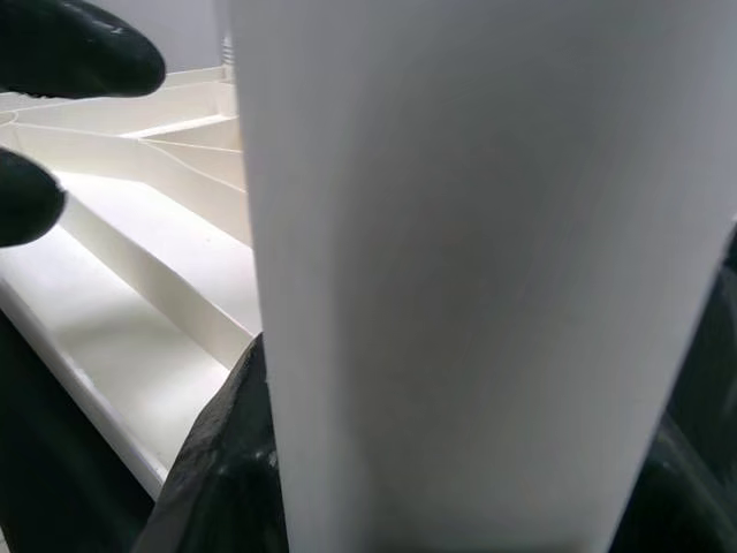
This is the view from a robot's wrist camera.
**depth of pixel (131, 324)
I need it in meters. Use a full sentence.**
The depth of pixel (131, 324) is 0.199 meters.

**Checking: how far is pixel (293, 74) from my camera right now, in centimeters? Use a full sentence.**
Along the camera's viewing axis, pixel (293, 74) is 4.8 centimeters out.

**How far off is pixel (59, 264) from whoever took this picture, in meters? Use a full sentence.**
From the lens, pixel (59, 264) is about 0.228 meters away.

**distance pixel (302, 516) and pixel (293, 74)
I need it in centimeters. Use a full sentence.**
The estimated distance from pixel (293, 74) to pixel (302, 516) is 5.4 centimeters.

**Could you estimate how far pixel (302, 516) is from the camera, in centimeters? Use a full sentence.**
From where the picture was taken, pixel (302, 516) is about 6.0 centimeters away.

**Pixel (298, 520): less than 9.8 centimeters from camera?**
yes

